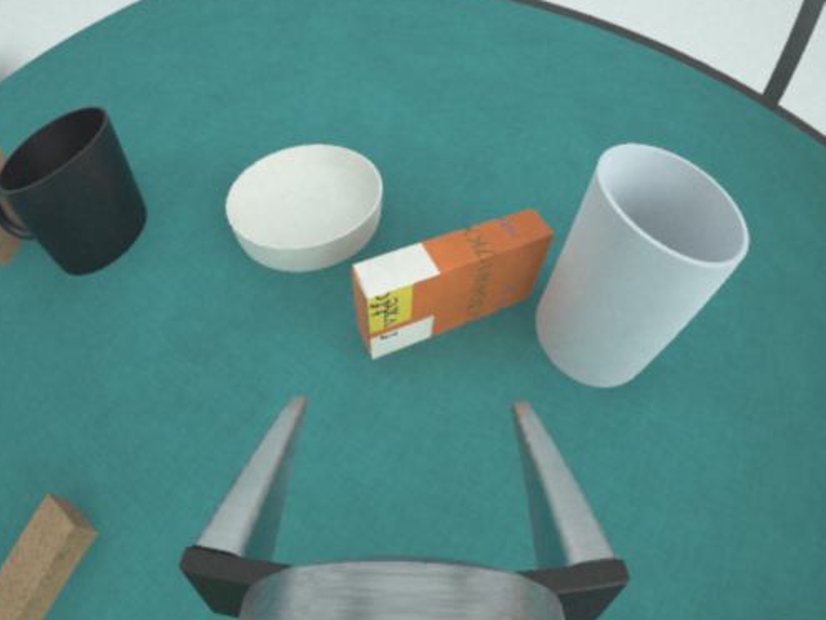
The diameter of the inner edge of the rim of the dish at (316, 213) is 10 cm.
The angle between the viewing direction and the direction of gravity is 34°.
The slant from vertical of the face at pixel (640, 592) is 90°.
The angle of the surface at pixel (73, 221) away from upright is 2°.
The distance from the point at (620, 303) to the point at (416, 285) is 9 cm.
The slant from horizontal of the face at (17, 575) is 0°.
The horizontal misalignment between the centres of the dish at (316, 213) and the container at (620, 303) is 19 cm.
